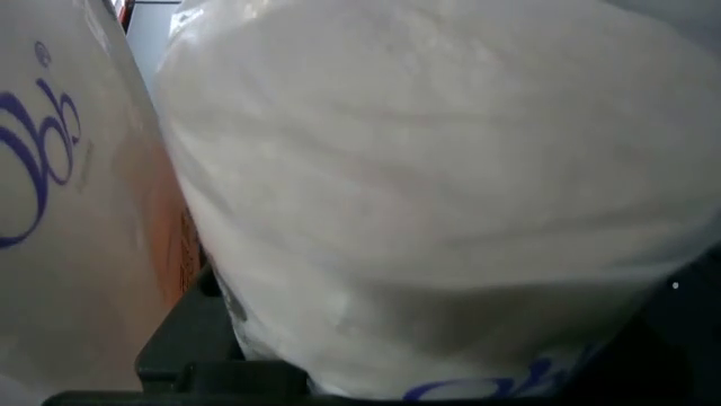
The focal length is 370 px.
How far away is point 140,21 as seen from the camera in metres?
0.417
